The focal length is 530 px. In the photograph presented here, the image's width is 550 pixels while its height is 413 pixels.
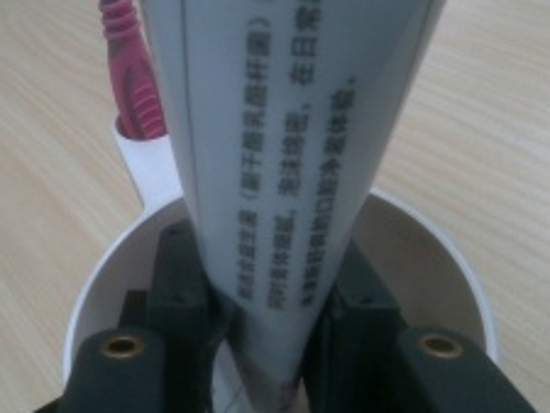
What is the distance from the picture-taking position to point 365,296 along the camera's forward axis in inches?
3.13

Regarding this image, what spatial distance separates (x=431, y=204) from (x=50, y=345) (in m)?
0.173

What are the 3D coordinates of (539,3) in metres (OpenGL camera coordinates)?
(0.152, 0.119, -0.340)

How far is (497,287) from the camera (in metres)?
0.213

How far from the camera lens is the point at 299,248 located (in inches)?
2.59

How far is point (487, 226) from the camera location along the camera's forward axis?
23.3 centimetres

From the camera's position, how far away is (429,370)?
6.9cm

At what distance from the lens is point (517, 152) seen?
25.9 cm

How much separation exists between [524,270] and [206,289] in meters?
0.174

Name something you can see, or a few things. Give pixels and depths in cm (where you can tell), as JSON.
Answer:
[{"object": "mug", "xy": [426, 250]}, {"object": "white toothpaste tube", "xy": [294, 140], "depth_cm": 5.4}]

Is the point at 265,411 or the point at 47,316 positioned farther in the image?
the point at 47,316

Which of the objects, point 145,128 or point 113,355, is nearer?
point 113,355

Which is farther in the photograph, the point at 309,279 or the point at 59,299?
the point at 59,299

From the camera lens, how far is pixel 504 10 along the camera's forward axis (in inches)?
13.31

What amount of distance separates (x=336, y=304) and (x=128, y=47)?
8.0cm

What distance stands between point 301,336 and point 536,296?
158 millimetres

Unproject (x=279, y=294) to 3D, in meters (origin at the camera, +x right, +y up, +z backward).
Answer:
(0.000, -0.012, -0.073)

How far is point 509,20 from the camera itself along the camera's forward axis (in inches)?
13.03
